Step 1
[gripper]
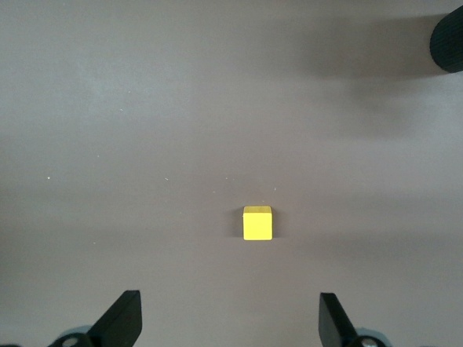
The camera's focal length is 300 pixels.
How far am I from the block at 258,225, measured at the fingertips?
35.7 cm.
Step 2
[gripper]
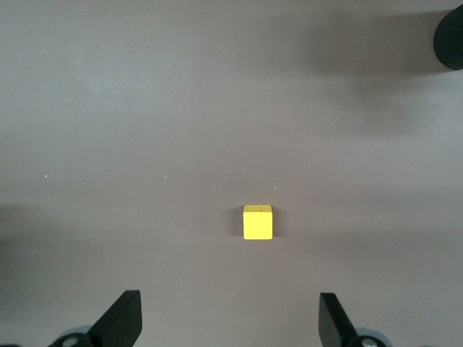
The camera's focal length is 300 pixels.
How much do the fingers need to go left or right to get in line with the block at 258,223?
Right 2.2 cm.
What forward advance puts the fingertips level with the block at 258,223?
35.0 cm.
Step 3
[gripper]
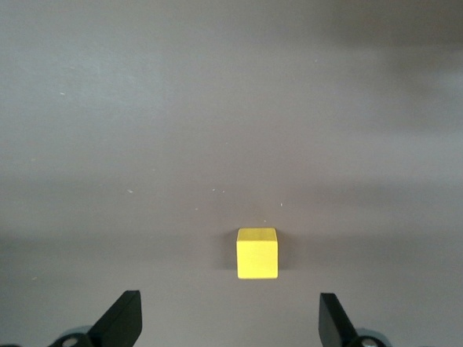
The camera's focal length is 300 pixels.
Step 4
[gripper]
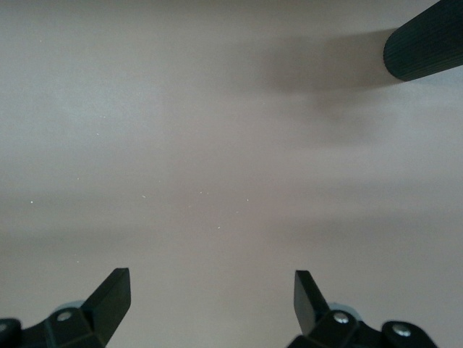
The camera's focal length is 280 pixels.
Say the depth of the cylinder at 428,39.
36.9 cm.
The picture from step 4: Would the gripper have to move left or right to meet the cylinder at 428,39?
Right.
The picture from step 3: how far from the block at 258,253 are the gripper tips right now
20.1 cm.
